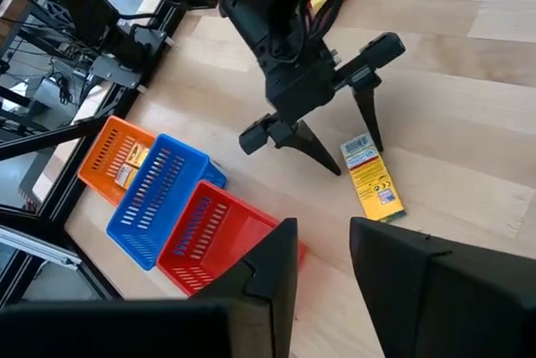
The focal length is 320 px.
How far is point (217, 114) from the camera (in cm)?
48.8
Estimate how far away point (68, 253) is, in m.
0.529
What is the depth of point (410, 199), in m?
0.315
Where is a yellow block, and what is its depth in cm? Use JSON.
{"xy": [376, 192], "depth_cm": 32.6}
